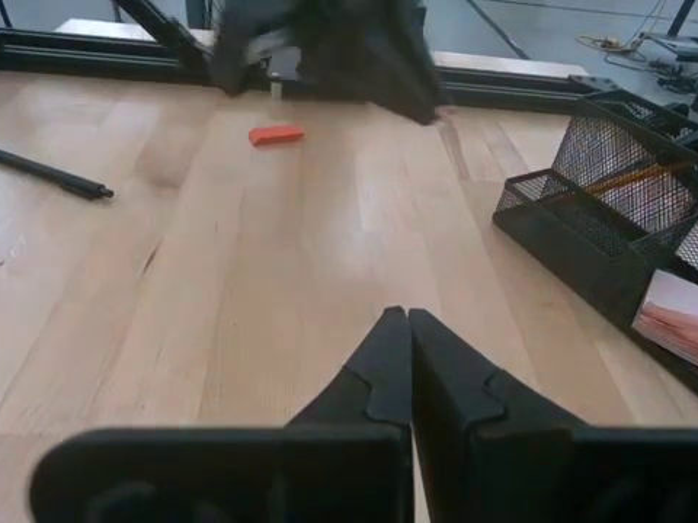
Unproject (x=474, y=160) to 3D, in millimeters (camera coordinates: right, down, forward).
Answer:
(123, -99, 459)

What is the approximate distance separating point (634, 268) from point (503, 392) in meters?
0.282

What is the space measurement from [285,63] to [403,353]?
0.501 meters

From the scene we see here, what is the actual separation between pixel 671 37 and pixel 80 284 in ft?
15.273

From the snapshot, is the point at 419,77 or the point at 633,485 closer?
the point at 633,485

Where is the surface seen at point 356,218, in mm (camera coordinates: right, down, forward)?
(7, -34, 371)

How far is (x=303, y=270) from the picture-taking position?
1.056 feet

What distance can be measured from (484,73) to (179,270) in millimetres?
464

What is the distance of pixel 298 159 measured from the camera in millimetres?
432

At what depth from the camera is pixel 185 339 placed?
27.2cm

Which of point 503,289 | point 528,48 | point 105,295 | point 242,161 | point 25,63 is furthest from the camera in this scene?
point 528,48

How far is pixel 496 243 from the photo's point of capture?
14.35 inches

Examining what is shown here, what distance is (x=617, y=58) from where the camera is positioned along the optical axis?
3482mm

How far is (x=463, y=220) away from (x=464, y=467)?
13.21 inches

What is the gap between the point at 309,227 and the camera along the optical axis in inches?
14.09

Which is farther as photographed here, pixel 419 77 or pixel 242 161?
pixel 242 161

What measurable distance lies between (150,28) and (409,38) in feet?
1.129

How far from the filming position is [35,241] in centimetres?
32.2

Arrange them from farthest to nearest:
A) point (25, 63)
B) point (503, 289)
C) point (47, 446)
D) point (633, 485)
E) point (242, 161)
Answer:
point (25, 63) → point (242, 161) → point (503, 289) → point (47, 446) → point (633, 485)

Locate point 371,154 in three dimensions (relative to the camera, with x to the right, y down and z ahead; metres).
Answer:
(0.022, -0.101, 0.448)

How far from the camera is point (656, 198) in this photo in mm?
333

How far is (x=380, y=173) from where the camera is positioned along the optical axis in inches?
16.72

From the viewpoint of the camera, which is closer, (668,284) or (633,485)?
(633,485)
